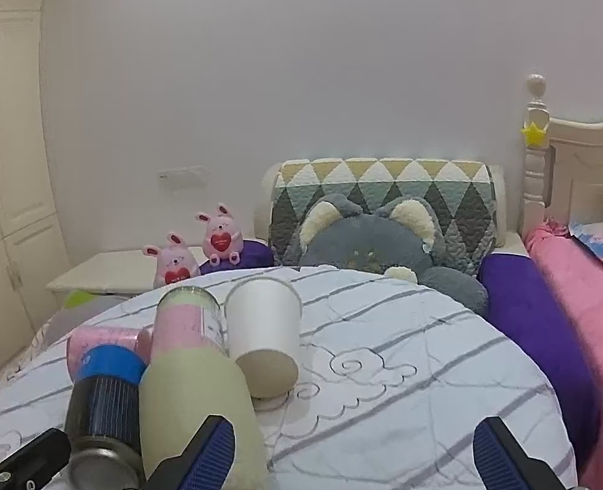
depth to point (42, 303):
170 centimeters
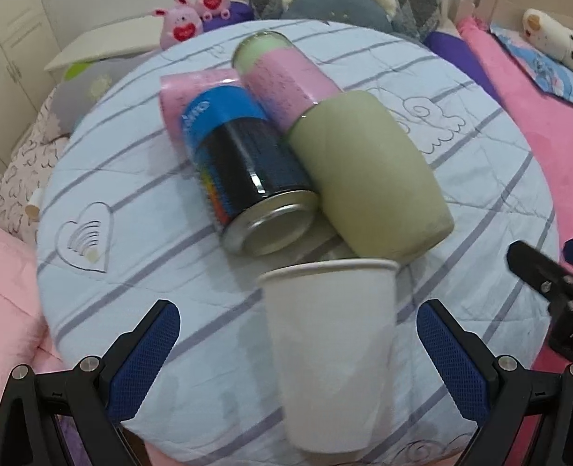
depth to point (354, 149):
15 centimeters
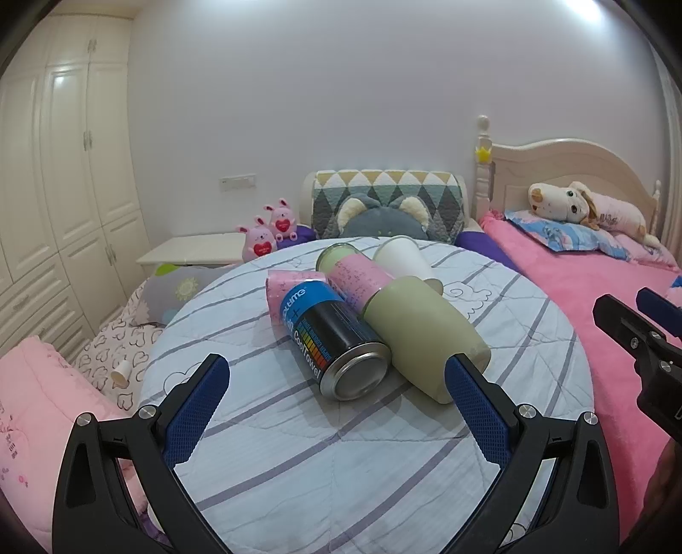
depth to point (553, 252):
74 centimeters
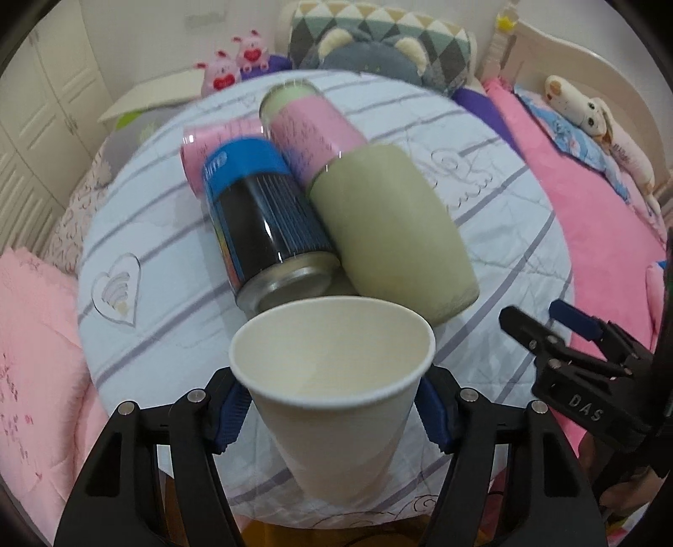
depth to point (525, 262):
19 centimeters
